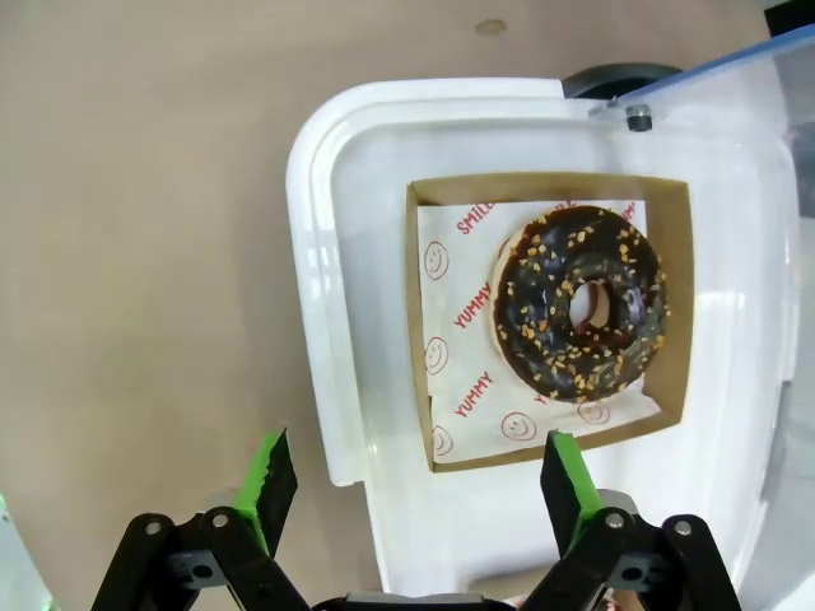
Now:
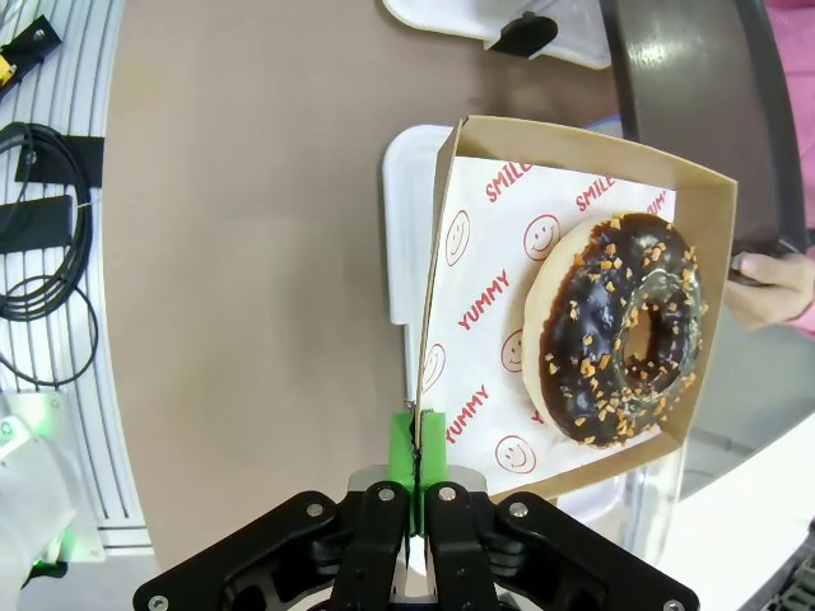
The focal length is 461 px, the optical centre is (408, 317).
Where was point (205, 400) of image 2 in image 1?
[103, 548]
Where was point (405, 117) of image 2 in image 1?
[349, 74]
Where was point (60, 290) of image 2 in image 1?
out of view
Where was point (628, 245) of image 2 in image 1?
moved
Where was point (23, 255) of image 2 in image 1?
out of view
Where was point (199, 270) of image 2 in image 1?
[51, 385]
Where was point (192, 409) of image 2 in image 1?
[92, 555]
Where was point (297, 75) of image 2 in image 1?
[149, 44]
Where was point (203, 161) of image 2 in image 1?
[30, 220]
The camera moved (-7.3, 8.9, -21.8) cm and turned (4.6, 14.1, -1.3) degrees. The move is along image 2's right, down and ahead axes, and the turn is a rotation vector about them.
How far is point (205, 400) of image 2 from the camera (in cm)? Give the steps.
Same point in image 1: (103, 548)
Lens distortion: too large to triangulate
Depth by eye ≈ 37.8 cm
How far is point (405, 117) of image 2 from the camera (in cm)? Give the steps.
Same point in image 1: (349, 74)
Lens distortion: too large to triangulate
Depth by eye ≈ 41.5 cm
